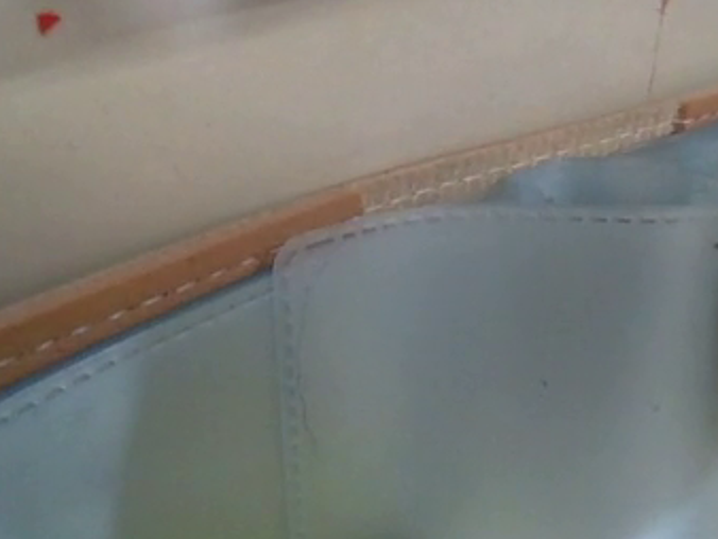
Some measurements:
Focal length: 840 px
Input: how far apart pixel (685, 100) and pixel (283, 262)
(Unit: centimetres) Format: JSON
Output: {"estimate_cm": 5.8}
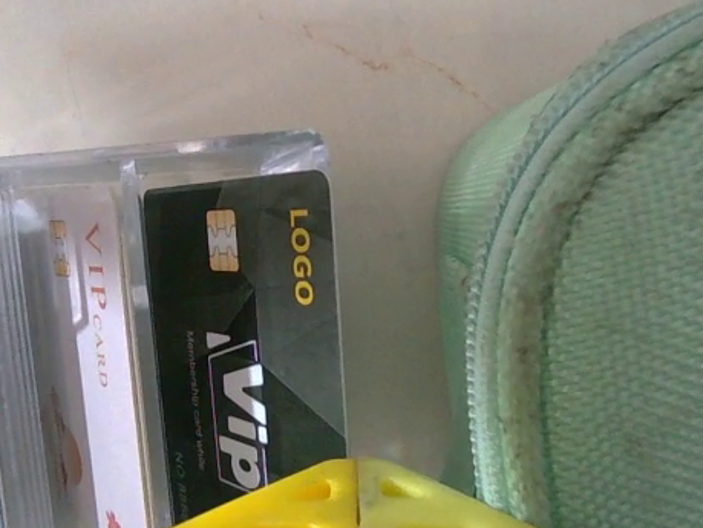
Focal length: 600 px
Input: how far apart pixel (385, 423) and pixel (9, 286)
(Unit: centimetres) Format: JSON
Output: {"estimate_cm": 9.6}
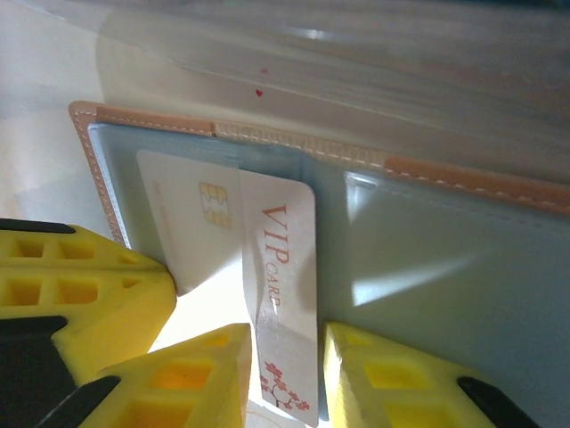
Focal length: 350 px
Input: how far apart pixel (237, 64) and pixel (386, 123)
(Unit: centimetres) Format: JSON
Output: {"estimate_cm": 3.6}
